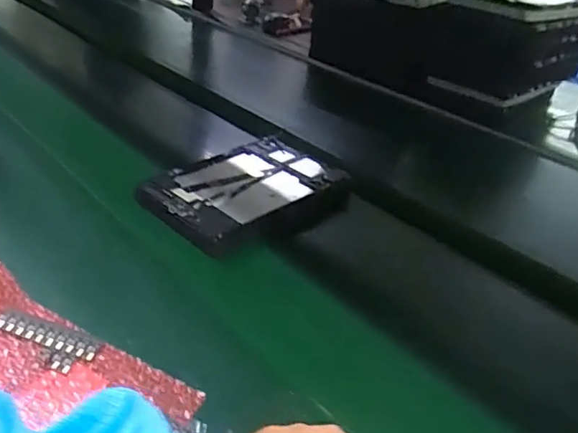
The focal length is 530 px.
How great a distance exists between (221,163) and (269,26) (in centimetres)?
80.7

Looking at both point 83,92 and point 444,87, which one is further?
point 83,92

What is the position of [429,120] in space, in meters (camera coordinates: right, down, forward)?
(0.237, -0.164, 0.973)

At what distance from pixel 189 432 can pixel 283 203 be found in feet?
0.99

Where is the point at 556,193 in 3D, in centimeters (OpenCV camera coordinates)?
(41.3, -3.3, 89.8)

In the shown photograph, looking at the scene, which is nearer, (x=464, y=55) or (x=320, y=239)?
(x=320, y=239)

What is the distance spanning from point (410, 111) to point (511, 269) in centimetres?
45.2

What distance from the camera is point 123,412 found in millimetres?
291

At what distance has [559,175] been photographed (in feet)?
2.92

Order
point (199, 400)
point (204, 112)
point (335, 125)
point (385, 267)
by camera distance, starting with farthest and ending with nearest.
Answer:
point (335, 125), point (204, 112), point (385, 267), point (199, 400)

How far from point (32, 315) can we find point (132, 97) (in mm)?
736

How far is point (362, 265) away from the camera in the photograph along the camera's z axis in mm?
631

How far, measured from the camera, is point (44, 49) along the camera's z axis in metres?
1.31

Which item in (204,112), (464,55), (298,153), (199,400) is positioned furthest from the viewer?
(464,55)

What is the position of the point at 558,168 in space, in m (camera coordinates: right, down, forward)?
(0.413, -0.073, 0.892)

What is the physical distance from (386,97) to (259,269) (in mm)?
598

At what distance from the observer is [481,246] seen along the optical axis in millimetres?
644

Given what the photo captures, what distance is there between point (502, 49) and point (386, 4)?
0.28 meters

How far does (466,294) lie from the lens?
0.61 metres

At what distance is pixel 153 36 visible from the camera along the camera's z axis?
4.275 feet

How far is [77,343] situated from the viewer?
42.2cm

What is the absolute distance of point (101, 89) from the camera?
46.11 inches

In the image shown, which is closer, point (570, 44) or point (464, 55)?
point (570, 44)
